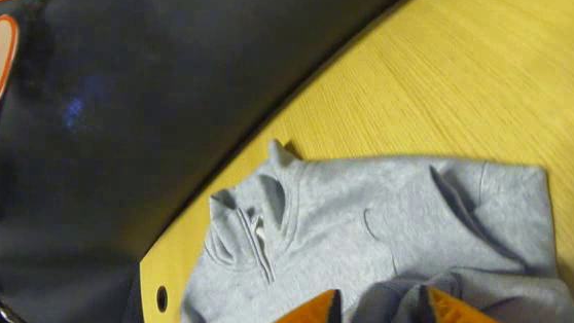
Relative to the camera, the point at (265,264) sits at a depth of 13 inches.
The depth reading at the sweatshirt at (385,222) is 8 inches.
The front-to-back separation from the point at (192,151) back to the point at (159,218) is 3 inches.
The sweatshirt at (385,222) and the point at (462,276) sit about 3 inches from each other.
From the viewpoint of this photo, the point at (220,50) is 13 inches away.
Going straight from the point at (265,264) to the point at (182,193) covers 9 inches.
